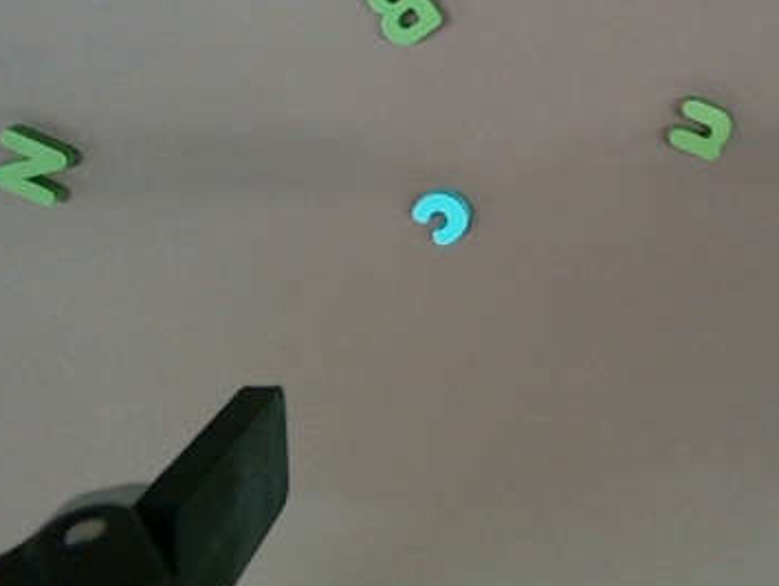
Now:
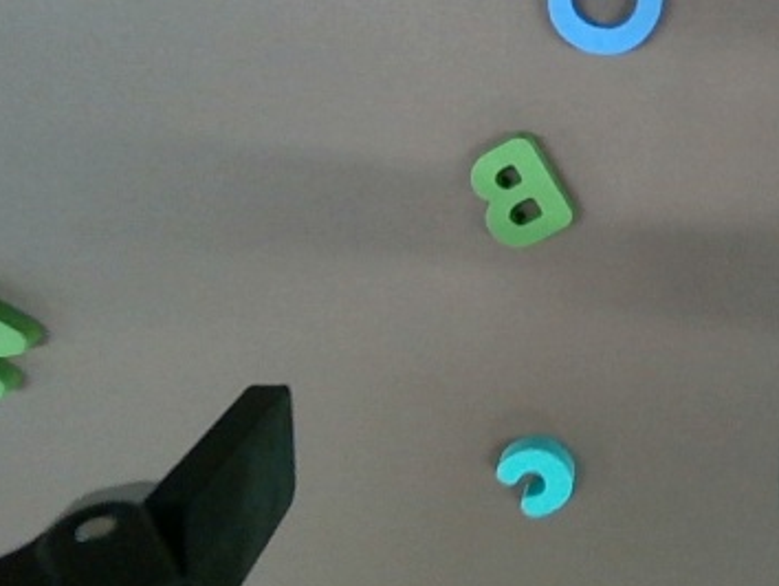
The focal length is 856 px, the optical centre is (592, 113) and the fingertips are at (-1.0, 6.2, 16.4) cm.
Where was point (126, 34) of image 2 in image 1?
out of view
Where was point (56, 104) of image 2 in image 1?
out of view
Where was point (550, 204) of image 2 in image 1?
[425, 12]
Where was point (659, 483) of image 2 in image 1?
[529, 211]
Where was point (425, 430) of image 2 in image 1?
[359, 190]
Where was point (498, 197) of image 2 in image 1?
[388, 10]
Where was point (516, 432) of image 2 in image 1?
[423, 186]
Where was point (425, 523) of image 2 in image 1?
[367, 261]
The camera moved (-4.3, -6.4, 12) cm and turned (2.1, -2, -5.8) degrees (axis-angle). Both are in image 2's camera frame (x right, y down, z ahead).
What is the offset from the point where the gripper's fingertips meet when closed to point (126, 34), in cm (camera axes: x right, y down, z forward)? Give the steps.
In image 1: out of view, so can't triangulate
Estimated depth ≈ 25.7 cm
Right of the camera = (x - centre x) × depth / focal length = (126 - 592) × 25.7 / 856 = -14.0 cm
Down from the camera = (y - centre y) × depth / focal length = (34 - 113) × 25.7 / 856 = -2.4 cm
From the fingertips = (right, down, depth) - fingertips = (-14.0, -2.4, 25.7) - (-1.0, 6.2, 16.4) = (-13.0, -8.6, 9.3) cm
Between the fingers? no
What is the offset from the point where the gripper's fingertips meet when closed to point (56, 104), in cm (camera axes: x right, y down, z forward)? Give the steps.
In image 1: out of view, so can't triangulate
Estimated depth ≈ 26.4 cm
Right of the camera ≈ -16.7 cm
Down from the camera ≈ -0.3 cm
From the fingertips = (right, down, depth) - fingertips = (-16.7, -0.3, 26.4) - (-1.0, 6.2, 16.4) = (-15.7, -6.5, 10.0) cm
Between the fingers? no
